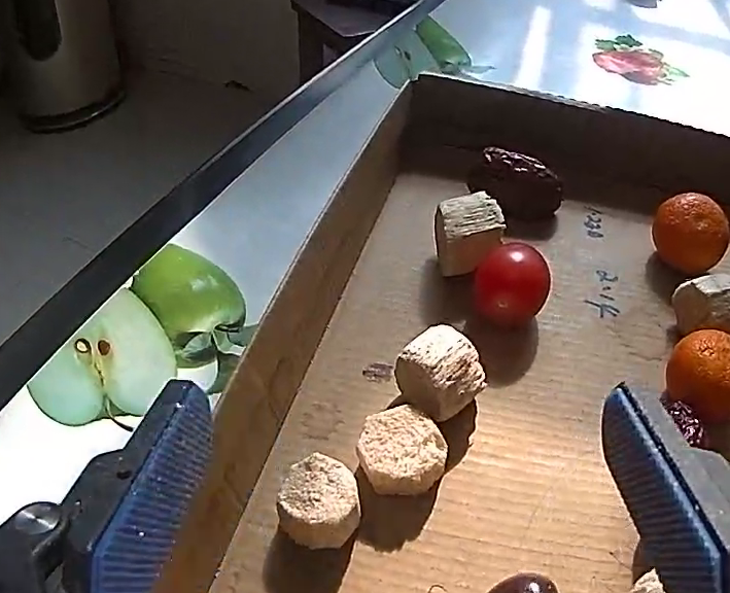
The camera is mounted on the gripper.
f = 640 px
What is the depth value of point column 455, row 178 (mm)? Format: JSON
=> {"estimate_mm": 304}
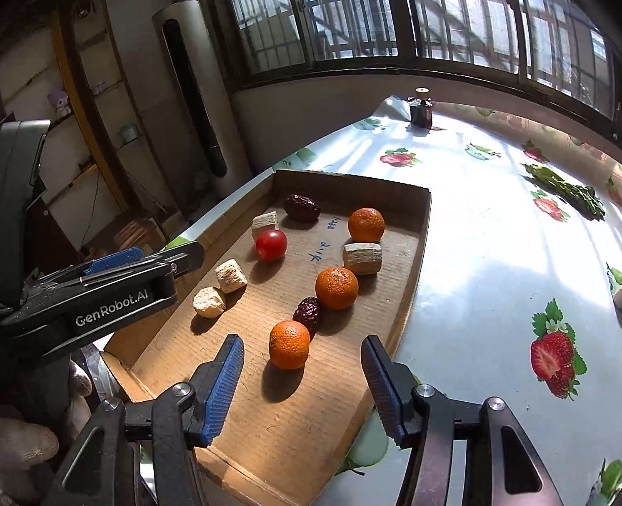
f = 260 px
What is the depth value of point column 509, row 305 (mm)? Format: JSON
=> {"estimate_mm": 169}
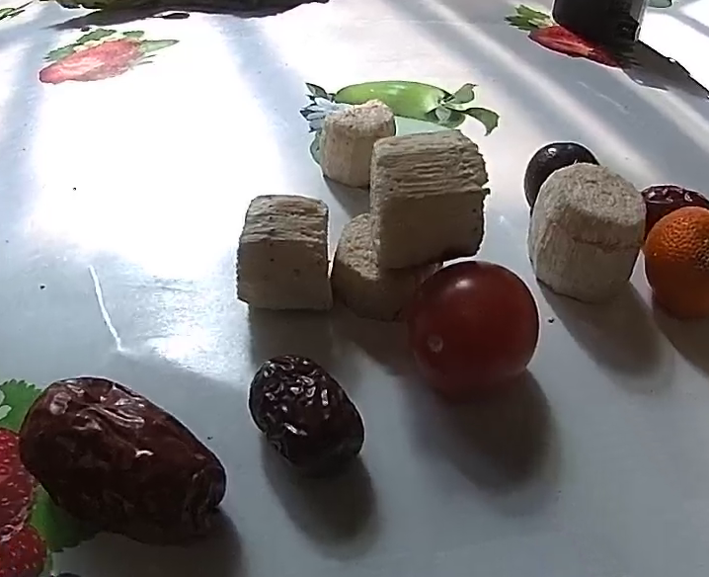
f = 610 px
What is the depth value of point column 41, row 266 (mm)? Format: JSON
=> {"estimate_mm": 168}
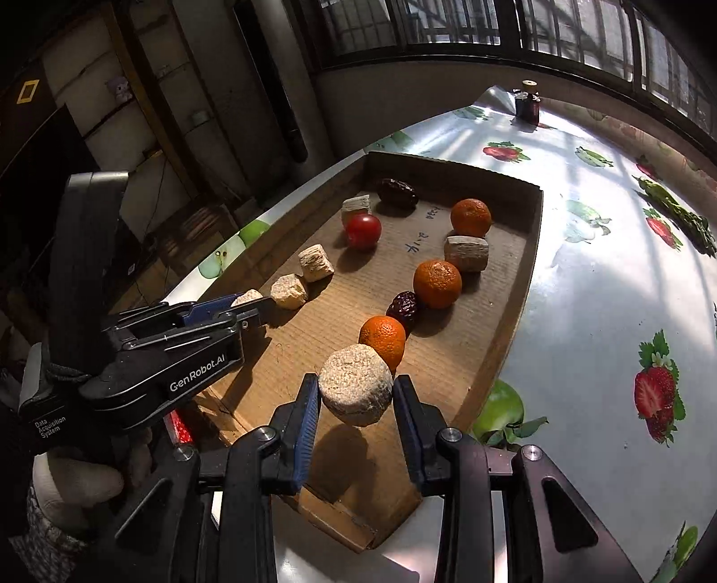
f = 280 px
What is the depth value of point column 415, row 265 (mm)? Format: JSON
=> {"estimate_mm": 211}
